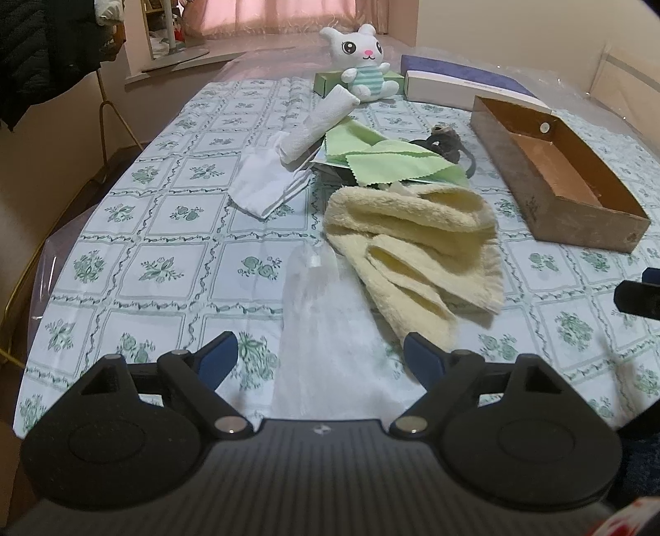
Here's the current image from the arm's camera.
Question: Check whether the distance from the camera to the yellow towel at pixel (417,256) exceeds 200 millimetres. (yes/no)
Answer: Yes.

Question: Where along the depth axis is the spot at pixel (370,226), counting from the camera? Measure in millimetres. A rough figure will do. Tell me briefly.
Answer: I'd estimate 275 millimetres.

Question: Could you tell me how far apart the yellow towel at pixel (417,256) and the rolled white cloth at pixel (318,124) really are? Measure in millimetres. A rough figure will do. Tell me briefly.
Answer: Estimated: 197 millimetres.

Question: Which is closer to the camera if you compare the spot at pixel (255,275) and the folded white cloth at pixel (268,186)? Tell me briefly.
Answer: Should be the spot at pixel (255,275).

